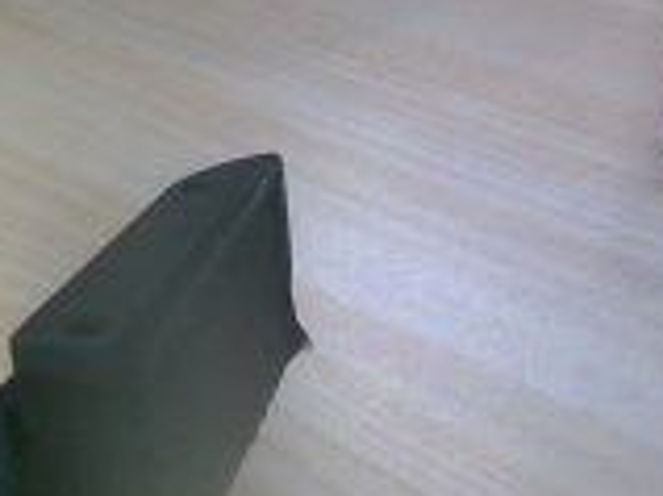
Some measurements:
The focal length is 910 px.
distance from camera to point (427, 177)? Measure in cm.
17.8
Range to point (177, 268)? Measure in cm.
7.9
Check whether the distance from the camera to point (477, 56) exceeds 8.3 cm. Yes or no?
Yes
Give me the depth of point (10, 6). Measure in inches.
10.0
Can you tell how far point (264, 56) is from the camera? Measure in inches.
8.2
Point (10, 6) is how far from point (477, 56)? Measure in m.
0.132
